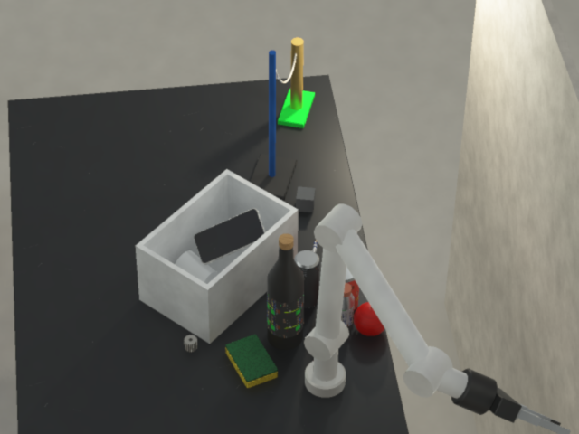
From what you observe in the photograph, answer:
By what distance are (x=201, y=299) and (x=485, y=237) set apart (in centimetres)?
100.9

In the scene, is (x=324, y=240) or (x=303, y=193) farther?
(x=303, y=193)

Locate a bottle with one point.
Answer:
(285, 298)

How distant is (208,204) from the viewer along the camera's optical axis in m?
3.896

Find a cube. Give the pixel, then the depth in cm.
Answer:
[305, 199], 403.2 cm

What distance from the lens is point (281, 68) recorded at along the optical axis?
19.037ft

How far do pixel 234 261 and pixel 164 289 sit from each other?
0.173 metres

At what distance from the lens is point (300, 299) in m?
3.681

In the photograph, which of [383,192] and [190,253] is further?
[383,192]

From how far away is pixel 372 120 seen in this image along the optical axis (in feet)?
18.465

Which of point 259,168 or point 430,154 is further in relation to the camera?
point 430,154

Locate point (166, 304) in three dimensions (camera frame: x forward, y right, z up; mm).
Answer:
(3801, -262, -187)

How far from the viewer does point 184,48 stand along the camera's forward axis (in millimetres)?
5869

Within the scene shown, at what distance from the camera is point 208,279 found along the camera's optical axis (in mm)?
3838

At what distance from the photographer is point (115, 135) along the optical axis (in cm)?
423.5

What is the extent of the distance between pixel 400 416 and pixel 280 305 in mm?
335

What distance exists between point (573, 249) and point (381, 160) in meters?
1.940

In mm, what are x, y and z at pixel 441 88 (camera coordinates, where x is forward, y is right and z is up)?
(5741, 492, 416)

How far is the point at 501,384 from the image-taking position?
4.401 metres
